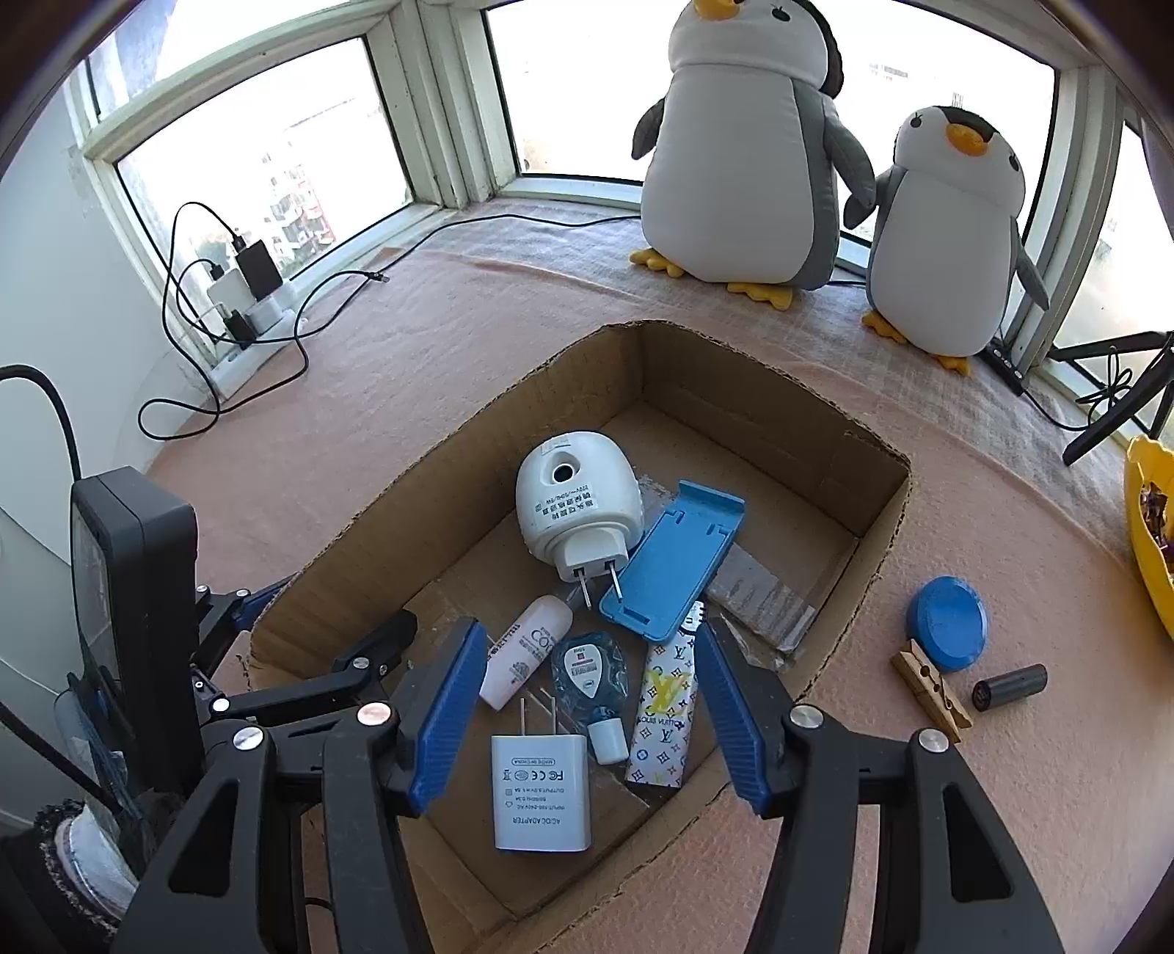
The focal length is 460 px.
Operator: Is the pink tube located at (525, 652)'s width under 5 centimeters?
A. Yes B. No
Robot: A.
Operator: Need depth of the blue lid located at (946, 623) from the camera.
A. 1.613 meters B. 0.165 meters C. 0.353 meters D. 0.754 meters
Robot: B.
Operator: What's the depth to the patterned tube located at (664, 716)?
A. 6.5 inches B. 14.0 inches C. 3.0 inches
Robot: A.
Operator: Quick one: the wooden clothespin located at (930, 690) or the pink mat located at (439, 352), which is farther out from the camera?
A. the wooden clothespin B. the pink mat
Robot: B.
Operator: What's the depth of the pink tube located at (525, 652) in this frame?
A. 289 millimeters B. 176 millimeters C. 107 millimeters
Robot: B.
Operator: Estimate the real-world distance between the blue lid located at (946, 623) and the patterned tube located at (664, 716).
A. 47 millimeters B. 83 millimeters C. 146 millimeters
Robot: C.
